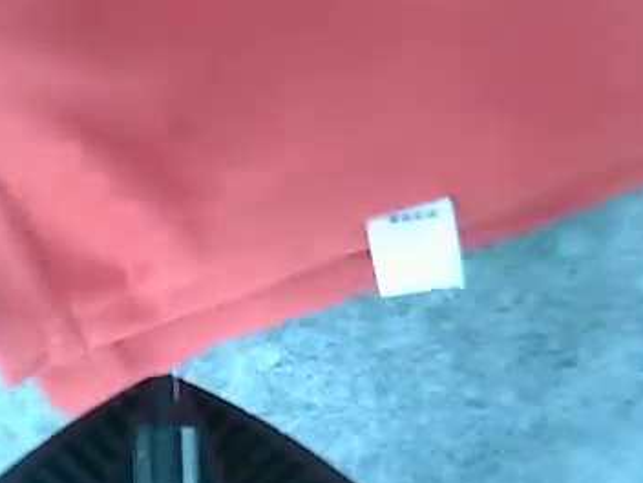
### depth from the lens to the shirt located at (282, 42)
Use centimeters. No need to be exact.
About 14 cm from the camera.

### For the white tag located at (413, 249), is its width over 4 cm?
Nope.

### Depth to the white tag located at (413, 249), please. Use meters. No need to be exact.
0.16 m.

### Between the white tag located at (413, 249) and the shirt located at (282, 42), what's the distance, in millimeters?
Somewhere around 48 mm.

